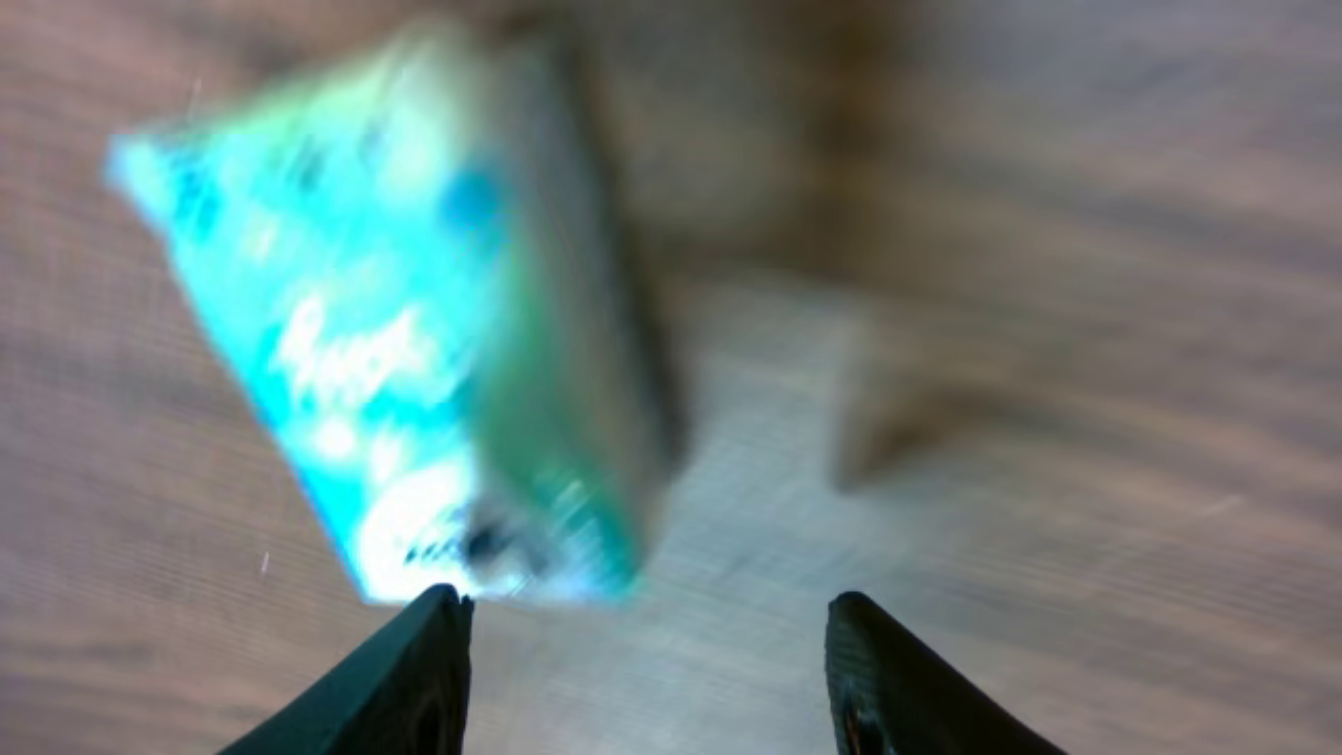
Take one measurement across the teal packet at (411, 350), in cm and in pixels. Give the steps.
Actual span ≈ 5.3 cm
Opposite edges: (255, 410), (622, 270)
Span in the image = √((622 − 255)² + (410 − 270)²) = 393 px
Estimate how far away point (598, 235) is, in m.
0.097
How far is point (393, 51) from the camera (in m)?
0.092
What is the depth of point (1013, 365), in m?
0.094
